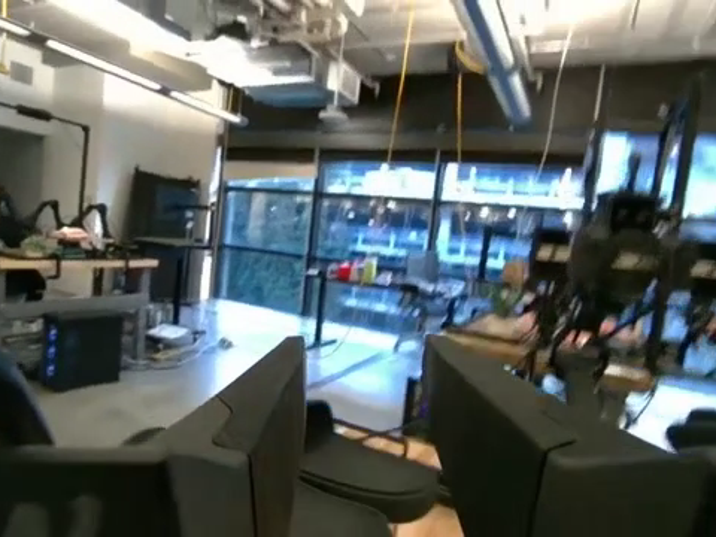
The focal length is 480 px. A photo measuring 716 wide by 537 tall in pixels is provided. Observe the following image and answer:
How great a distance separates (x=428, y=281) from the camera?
15.182ft

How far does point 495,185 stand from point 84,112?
3899mm

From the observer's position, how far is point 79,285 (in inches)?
134.57

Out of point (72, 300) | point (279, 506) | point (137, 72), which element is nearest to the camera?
point (279, 506)

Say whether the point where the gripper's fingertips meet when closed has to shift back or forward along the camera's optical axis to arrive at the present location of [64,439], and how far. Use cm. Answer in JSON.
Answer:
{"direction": "forward", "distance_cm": 221.7}

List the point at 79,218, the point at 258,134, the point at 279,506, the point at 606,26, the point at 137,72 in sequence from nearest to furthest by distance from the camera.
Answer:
1. the point at 279,506
2. the point at 606,26
3. the point at 79,218
4. the point at 137,72
5. the point at 258,134

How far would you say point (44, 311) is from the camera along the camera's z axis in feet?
9.792

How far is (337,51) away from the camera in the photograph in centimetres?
425.5

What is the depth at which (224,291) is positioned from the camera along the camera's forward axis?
547.5cm

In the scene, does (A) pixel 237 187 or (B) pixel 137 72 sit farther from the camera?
(A) pixel 237 187

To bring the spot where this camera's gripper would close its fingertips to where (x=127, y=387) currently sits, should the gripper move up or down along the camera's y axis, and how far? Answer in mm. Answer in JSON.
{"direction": "down", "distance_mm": 779}

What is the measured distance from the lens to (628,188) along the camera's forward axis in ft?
2.001

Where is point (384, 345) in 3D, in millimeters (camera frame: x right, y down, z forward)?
(256, 781, 4935)

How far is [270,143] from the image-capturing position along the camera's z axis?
527.9 centimetres

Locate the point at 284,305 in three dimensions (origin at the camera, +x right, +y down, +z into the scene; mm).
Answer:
(-811, 399, 5229)

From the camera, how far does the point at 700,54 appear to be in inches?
147.69

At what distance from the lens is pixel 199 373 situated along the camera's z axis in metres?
3.573

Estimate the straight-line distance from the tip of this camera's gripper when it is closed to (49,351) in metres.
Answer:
3.520

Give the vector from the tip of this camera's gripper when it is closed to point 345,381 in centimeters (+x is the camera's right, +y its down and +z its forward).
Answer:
(-10.9, 87.1, 371.1)

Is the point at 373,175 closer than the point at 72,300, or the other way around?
the point at 72,300

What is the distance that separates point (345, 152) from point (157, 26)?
2.100m

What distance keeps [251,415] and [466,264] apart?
457.5cm

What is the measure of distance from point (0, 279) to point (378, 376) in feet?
9.096

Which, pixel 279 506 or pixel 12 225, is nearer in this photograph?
pixel 279 506

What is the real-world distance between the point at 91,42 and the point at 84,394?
2.944 metres

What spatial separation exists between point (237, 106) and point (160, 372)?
10.368ft

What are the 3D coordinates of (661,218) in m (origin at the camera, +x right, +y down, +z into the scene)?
(0.325, -0.053, 0.539)
